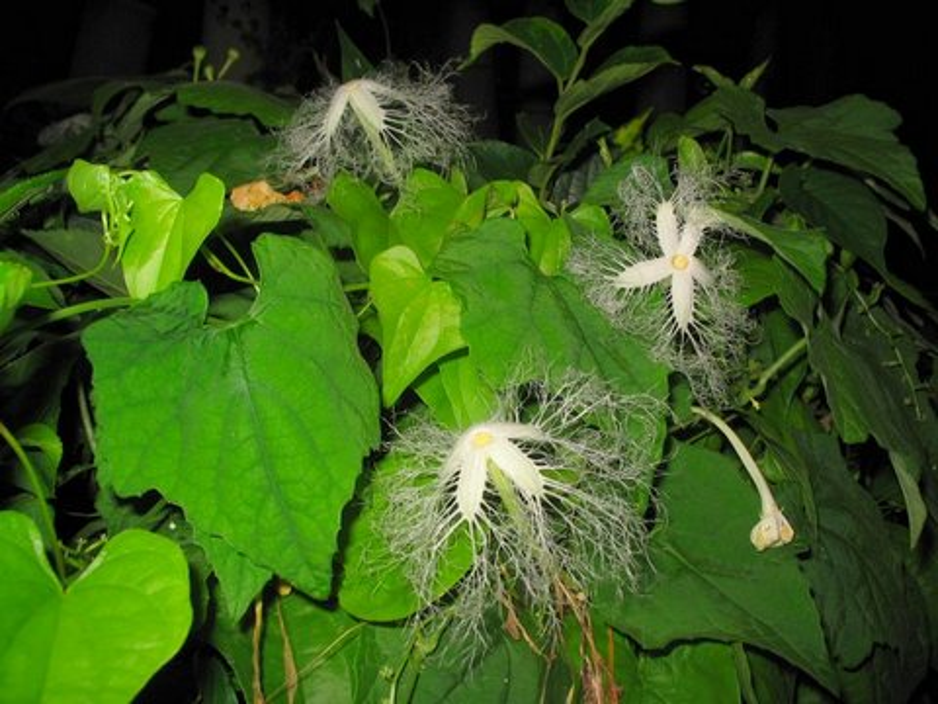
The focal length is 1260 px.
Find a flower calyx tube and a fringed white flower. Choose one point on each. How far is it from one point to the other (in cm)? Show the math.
Flower calyx tube: pixel (768, 509), depth ≈ 46.4 cm
Fringed white flower: pixel (524, 501), depth ≈ 43.6 cm
Gap in the image plane ≈ 9.2 cm
Depth gap = 46.4 - 43.6 = 2.8 cm
Total distance = √(gap in the image plane² + depth gap²) = √(9.2² + 2.8²) = 9.6 cm
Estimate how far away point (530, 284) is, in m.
0.430
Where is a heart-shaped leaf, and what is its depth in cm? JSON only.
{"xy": [241, 411], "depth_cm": 37.9}
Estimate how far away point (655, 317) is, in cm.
46.5
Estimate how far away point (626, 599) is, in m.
0.446
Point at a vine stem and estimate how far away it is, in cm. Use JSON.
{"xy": [561, 120], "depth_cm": 59.9}
